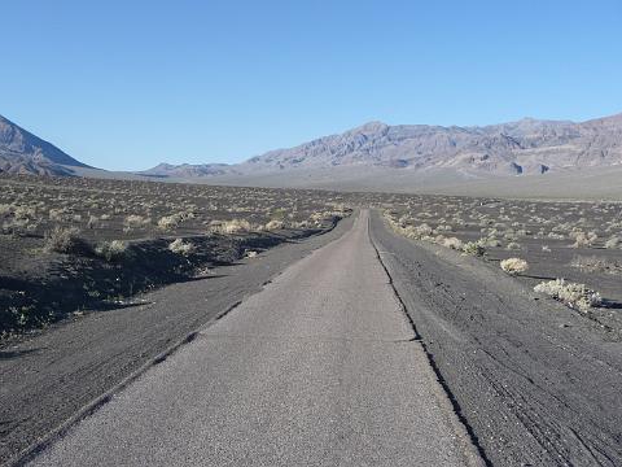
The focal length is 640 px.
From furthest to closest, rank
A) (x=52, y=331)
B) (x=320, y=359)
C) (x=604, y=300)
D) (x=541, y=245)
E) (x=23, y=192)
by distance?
(x=23, y=192) → (x=541, y=245) → (x=604, y=300) → (x=52, y=331) → (x=320, y=359)

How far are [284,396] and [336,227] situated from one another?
5076cm

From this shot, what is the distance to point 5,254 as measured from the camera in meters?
18.6

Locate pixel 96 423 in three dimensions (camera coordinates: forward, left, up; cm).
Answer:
(665, 226, -200)

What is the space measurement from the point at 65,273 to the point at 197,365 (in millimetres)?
9760

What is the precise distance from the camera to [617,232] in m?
53.4

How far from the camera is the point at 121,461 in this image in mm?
5782

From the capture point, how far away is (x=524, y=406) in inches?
306

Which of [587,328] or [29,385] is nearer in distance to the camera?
[29,385]

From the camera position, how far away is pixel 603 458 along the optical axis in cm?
636

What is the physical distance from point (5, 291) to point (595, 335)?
12.5 meters

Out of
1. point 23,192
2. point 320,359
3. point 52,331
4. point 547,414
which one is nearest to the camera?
point 547,414

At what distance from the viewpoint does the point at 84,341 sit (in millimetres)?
10793

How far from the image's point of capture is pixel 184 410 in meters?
7.05

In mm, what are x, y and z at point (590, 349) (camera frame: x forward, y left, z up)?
(11370, -4901, -2038)

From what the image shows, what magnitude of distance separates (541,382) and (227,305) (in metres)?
7.54

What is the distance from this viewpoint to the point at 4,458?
5836mm

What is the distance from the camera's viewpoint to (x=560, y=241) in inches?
1749

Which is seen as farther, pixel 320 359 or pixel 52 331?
pixel 52 331

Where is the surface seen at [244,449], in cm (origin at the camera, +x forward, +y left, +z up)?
(607, 64, -206)

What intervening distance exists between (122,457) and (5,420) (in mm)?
1812

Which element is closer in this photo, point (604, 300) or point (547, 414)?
point (547, 414)

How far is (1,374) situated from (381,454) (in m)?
5.66
